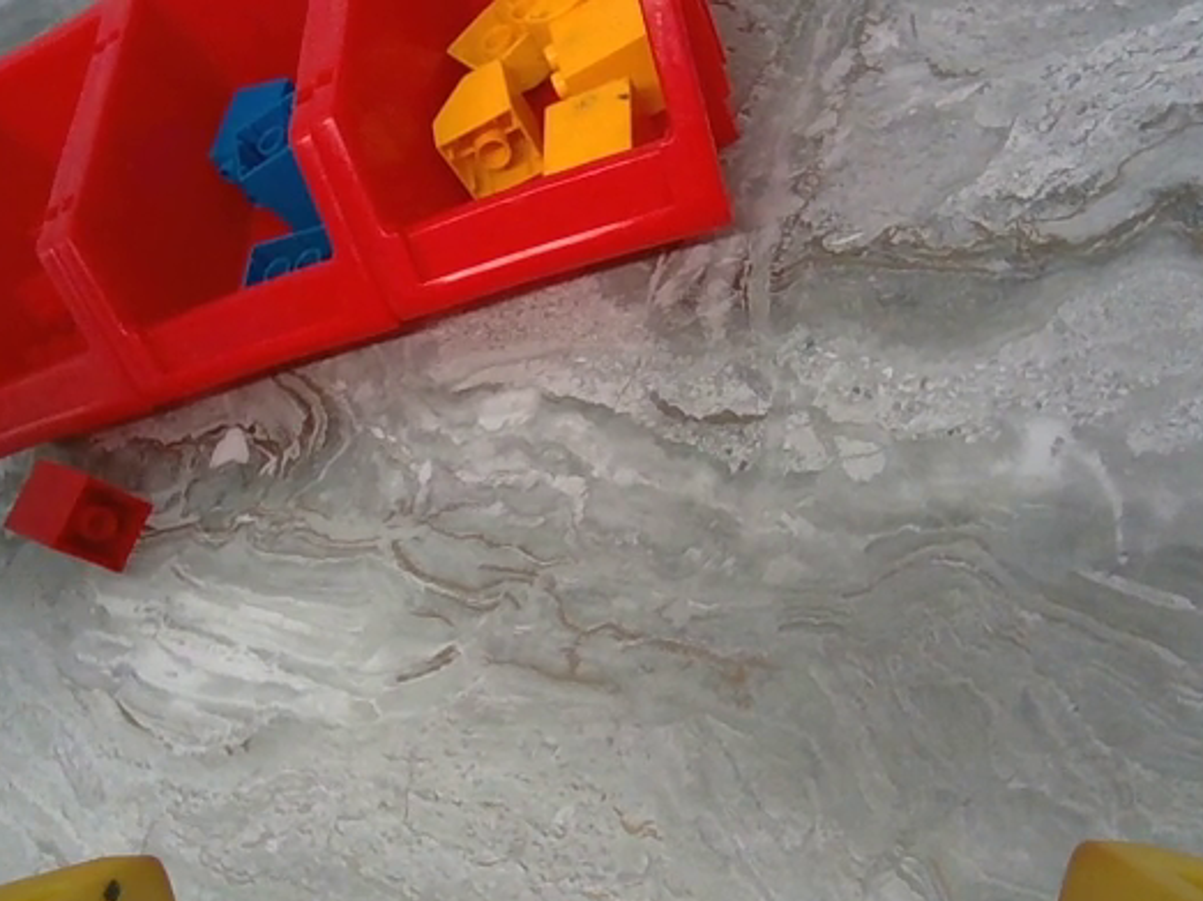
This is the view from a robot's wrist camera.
### Which way, left or right in the camera's view, would the red lego at column 70, row 512 move if kicked on the side turned toward the yellow lego at column 485, row 127?
left

### After turning the printed photo 360 degrees, which side of the yellow lego at column 485, row 127 is the red lego at column 70, row 512 on, right or left?
left

